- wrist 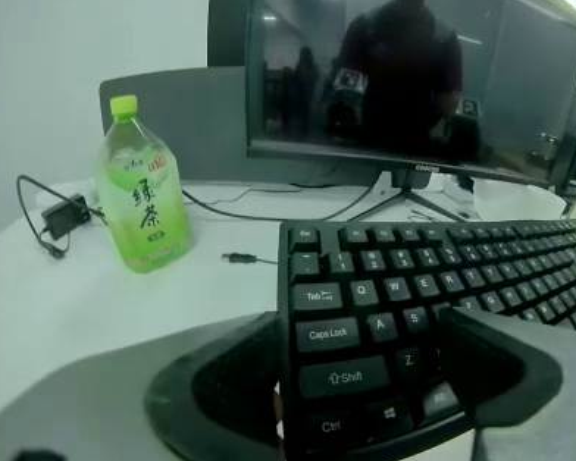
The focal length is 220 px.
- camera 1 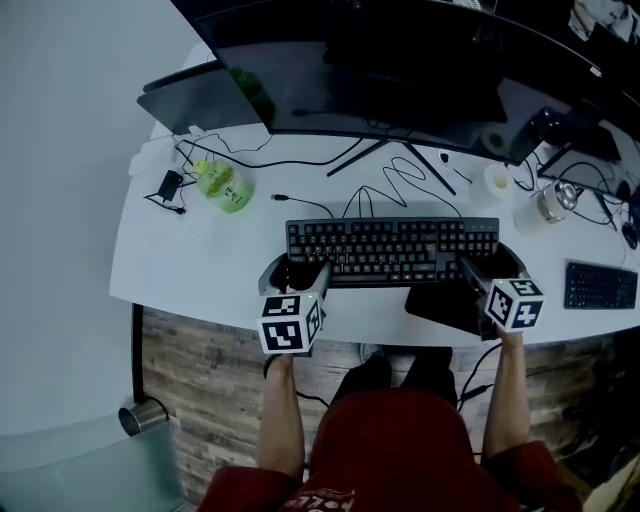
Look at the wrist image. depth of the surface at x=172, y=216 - 28.1 centimetres.
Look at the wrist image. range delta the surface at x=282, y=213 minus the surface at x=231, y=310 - 17.0 centimetres.
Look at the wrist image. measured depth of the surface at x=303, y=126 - 32.1 centimetres.
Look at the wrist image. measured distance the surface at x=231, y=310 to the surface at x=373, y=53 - 37.2 centimetres.
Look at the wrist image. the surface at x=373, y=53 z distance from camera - 23.4 centimetres.
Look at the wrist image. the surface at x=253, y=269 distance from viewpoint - 29.5 centimetres.
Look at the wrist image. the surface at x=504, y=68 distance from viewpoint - 17.7 centimetres.
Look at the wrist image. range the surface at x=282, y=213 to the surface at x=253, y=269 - 14.8 centimetres.
